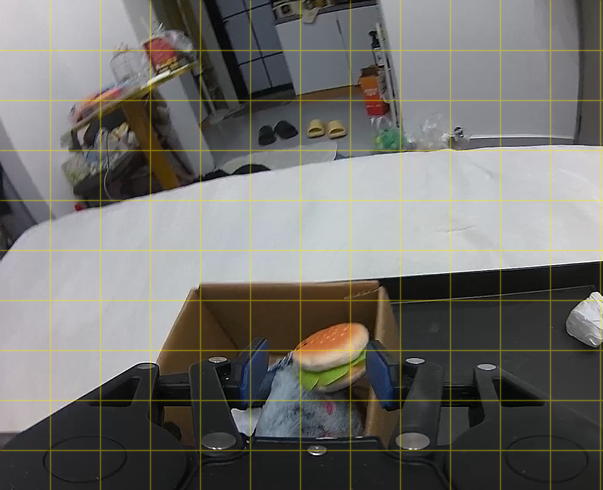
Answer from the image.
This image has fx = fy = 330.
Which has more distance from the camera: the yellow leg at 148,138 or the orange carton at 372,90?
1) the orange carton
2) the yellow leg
1
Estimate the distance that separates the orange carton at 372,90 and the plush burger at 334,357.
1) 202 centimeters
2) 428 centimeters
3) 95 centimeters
1
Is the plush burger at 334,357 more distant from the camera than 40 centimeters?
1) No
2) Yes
1
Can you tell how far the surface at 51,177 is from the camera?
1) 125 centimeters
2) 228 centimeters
1
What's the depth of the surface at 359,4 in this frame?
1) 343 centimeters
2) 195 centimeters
2
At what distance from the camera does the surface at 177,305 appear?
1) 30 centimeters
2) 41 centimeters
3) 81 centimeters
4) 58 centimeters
2
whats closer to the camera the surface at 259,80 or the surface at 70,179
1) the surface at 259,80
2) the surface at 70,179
2
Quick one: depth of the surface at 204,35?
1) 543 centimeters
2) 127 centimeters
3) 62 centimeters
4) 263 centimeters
4
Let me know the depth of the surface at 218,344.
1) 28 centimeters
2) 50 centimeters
1
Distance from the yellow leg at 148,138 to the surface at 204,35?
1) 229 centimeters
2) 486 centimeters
1
